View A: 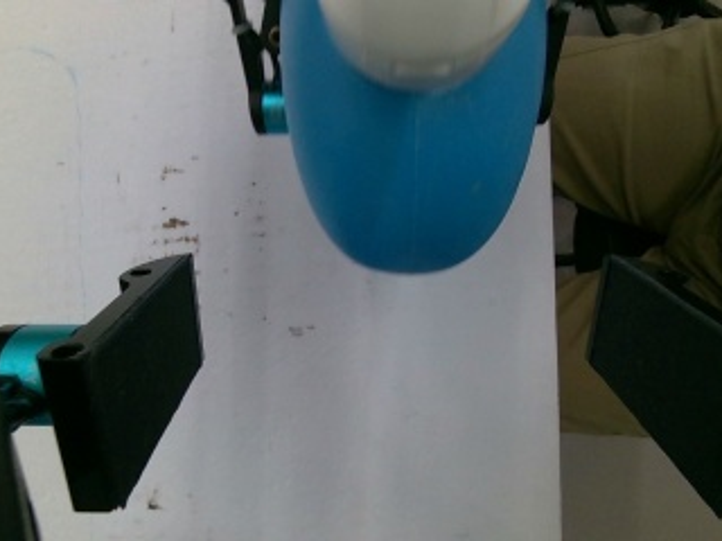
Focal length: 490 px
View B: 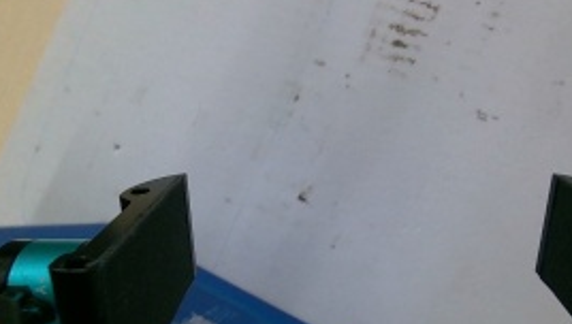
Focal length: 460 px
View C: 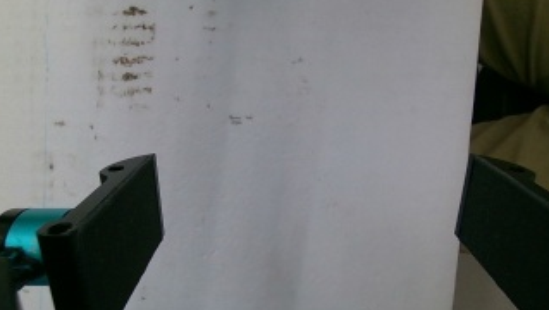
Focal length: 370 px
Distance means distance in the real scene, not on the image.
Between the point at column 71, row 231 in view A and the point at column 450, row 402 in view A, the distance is 26.3 cm.
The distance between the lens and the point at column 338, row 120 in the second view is 34.4 cm.
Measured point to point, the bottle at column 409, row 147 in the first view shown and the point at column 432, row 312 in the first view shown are 22.5 cm apart.
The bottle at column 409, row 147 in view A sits 8.7 cm from the camera.
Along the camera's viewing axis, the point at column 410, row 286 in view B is 32.3 cm out.
